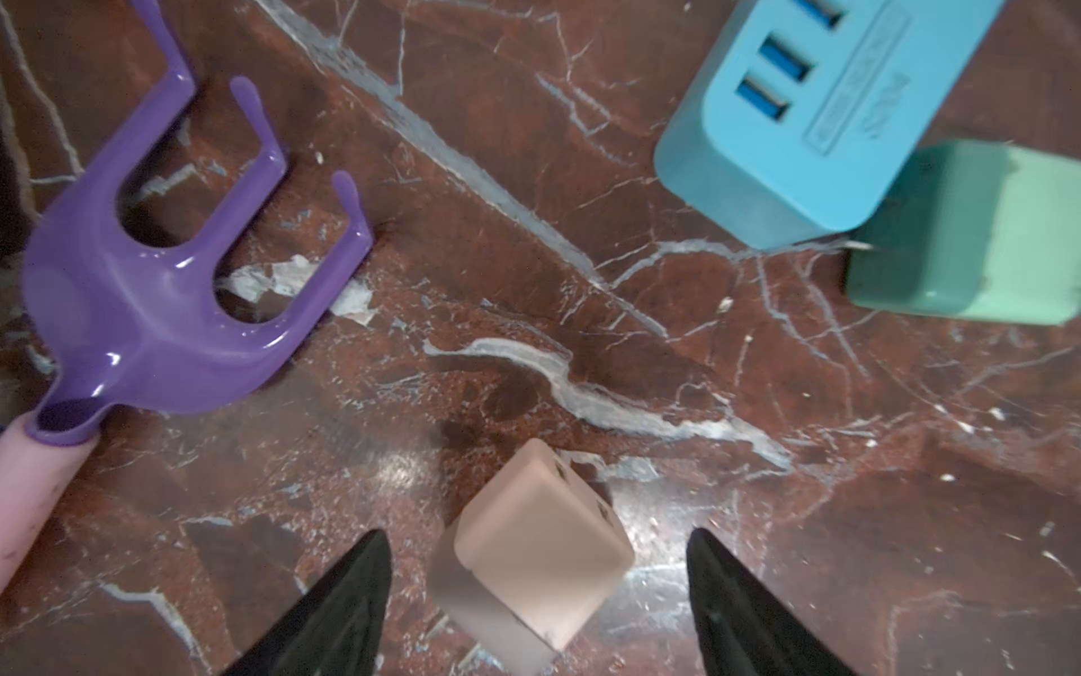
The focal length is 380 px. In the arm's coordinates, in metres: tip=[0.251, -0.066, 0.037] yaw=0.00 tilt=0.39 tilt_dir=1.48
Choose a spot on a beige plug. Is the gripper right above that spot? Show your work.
Beige plug: pixel (535, 555)
Spot straight below the gripper: (534, 538)
Error right in the picture ≈ 0.000 m
Error up in the picture ≈ -0.005 m
Picture right, in the arm's axes = (cos(yaw), sin(yaw)) = (cos(0.00), sin(0.00)) = (1.000, 0.000)
Picture up, in the arm's axes = (-sin(yaw), cos(yaw)) = (0.000, 1.000)
Move = error right · picture right + error up · picture up = 0.000 · (1.000, 0.000) + (-0.005) · (0.000, 1.000) = (0.000, -0.005) m
Goal = tip + move = (0.251, -0.066) + (0.000, -0.005) = (0.251, -0.071) m
Distance to move = √(0.000² + (-0.005)²) = 0.005 m
Lined up (within 0.02 m)? 0.005 < 0.02, so yes
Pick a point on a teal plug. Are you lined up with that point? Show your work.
Teal plug: pixel (974, 231)
Spot straight below the gripper: (534, 538)
Error right in the picture ≈ 0.111 m
Error up in the picture ≈ 0.075 m
Picture right, in the arm's axes = (cos(yaw), sin(yaw)) = (cos(0.00), sin(0.00)) = (1.000, 0.000)
Picture up, in the arm's axes = (-sin(yaw), cos(yaw)) = (0.000, 1.000)
Move = error right · picture right + error up · picture up = 0.111 · (1.000, 0.000) + 0.075 · (0.000, 1.000) = (0.111, 0.075) m
Goal = tip + move = (0.251, -0.066) + (0.111, 0.075) = (0.362, 0.009) m
Distance to move = √(0.111² + 0.075²) = 0.134 m
Lined up (within 0.02 m)? 0.134 ≥ 0.02, so no
